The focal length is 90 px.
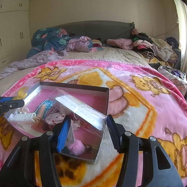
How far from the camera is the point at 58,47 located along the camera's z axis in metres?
1.046

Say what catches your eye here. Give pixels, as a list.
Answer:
- clear plastic packet (80, 110)

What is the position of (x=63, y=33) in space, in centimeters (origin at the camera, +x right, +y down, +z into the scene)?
(-46.8, -97.3, 113.2)

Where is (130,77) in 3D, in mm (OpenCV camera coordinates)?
(200, -88, 445)

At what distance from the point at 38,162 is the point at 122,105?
289 millimetres

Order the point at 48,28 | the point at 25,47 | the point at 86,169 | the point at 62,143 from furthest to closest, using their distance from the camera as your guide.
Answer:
the point at 25,47, the point at 48,28, the point at 86,169, the point at 62,143

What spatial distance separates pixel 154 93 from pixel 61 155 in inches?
15.92

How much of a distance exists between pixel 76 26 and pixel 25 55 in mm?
1780

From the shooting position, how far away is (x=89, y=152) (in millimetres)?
158

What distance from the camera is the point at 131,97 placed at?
30.6 cm

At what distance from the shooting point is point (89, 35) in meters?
1.623

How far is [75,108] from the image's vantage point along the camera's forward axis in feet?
0.348

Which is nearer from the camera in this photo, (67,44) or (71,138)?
(71,138)

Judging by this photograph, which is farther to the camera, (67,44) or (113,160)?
(67,44)

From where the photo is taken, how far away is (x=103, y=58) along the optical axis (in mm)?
808

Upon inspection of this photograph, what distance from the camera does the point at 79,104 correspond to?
114mm

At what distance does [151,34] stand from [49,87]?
231.1 centimetres

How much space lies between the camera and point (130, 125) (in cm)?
21.1
